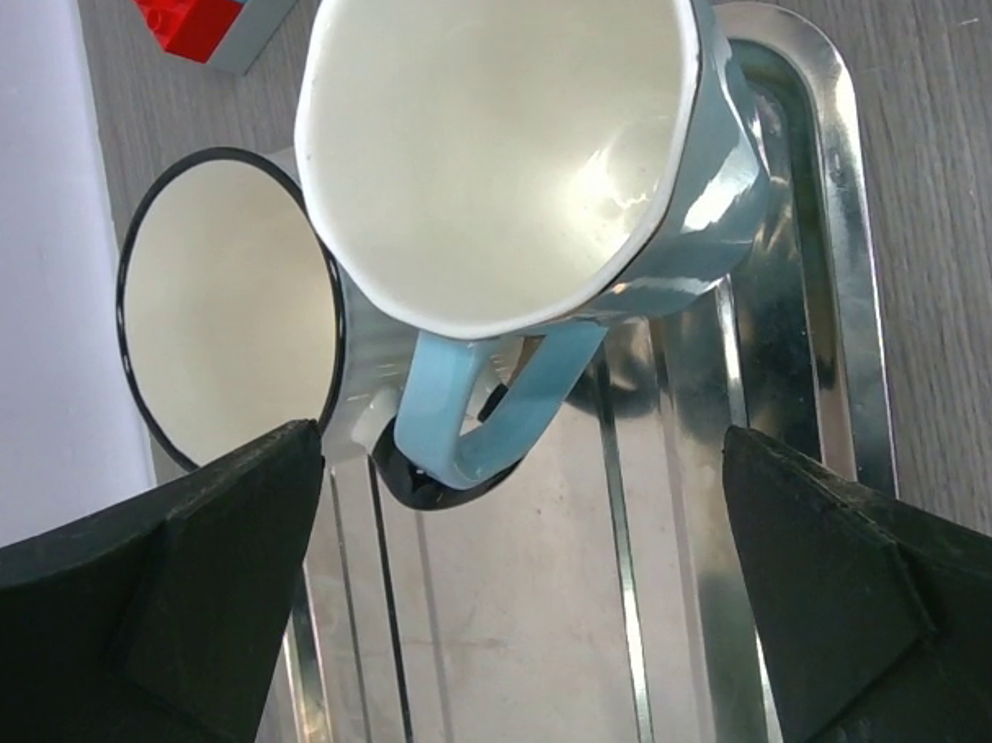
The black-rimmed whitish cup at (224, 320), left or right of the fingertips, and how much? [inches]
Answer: Left by 3.4 inches
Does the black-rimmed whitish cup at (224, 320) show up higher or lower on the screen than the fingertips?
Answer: Higher
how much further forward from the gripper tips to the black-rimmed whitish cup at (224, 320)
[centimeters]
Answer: 5.6 centimeters
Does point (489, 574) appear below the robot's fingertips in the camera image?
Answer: Yes
